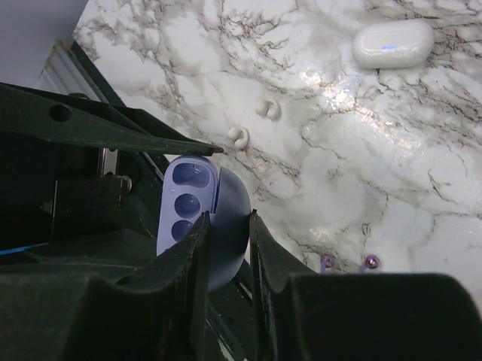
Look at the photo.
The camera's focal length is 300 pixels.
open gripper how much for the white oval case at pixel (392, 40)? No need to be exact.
My estimate is 4 centimetres.

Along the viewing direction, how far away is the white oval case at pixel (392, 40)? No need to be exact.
Somewhere near 26 centimetres.

